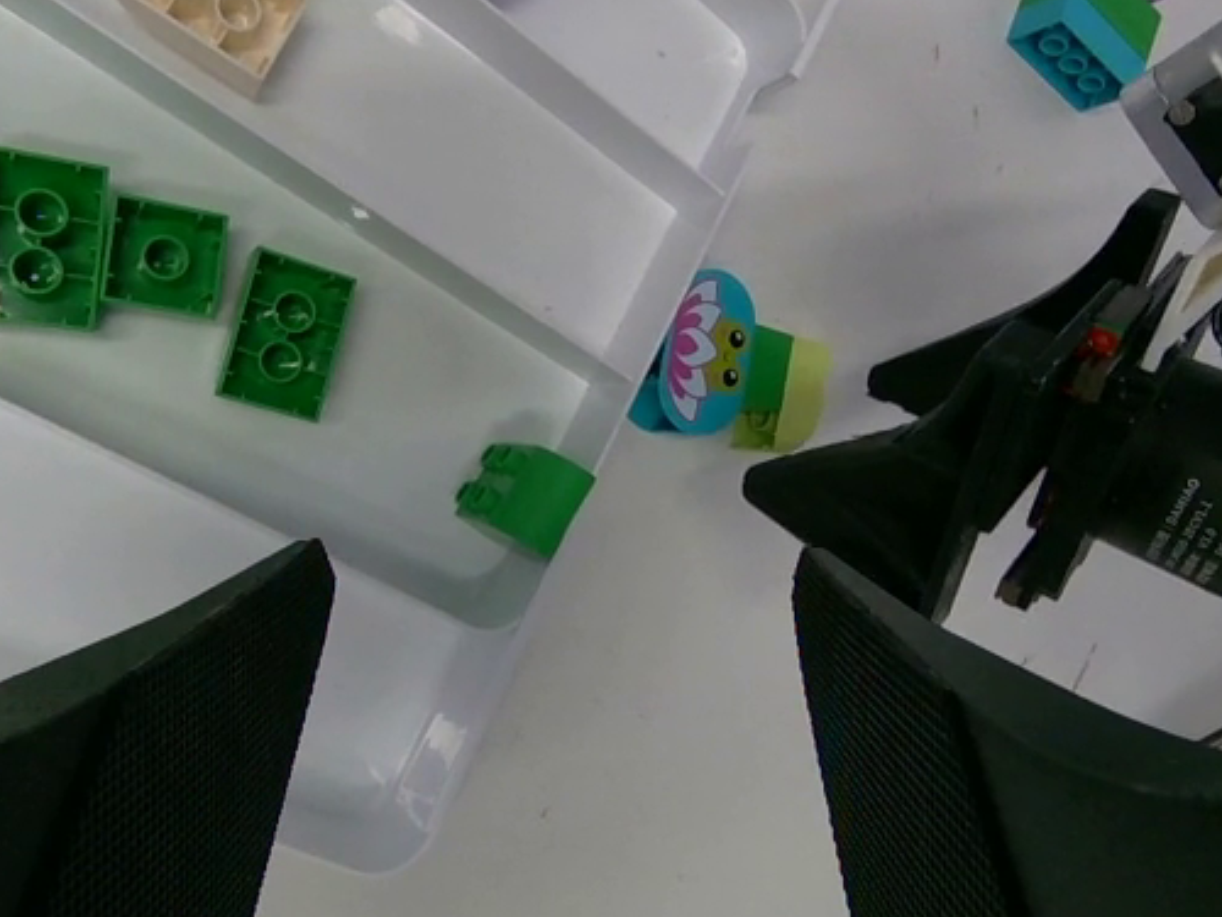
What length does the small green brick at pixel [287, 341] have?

4.8 centimetres.

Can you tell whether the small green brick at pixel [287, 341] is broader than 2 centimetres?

Yes.

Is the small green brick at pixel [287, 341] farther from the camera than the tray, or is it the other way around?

The tray.

